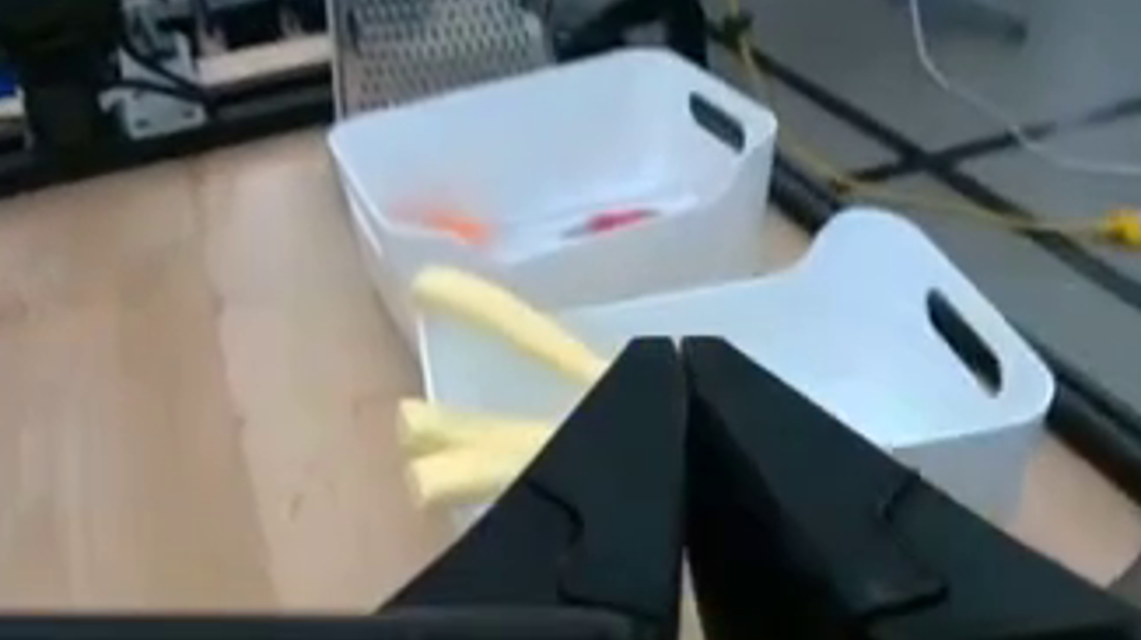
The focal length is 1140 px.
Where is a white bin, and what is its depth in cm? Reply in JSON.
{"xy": [568, 145], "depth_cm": 62.8}
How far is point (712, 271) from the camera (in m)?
0.549
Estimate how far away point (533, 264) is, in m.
0.492
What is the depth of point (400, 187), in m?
0.587
